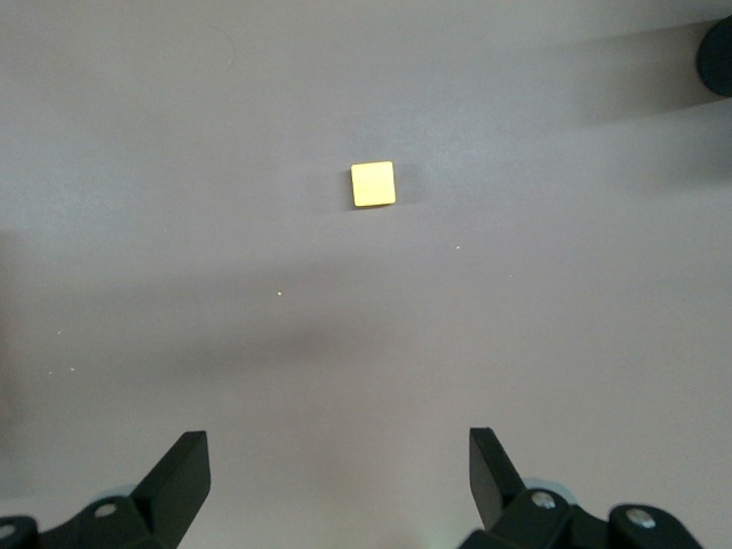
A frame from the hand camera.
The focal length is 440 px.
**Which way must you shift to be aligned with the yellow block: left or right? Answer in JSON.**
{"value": "right"}

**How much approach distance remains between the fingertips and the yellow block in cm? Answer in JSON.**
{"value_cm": 38}

